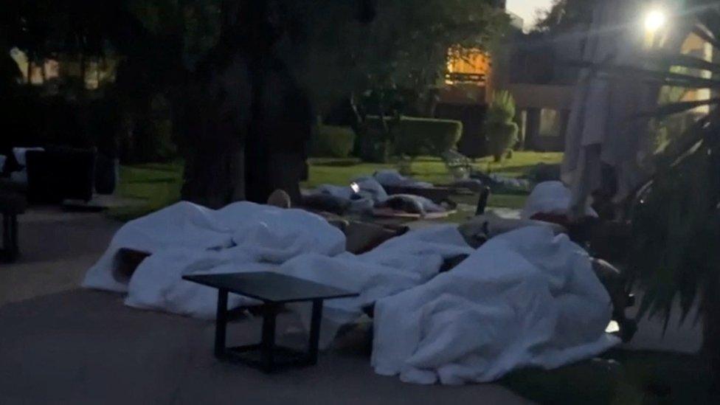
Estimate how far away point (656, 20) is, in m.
7.918
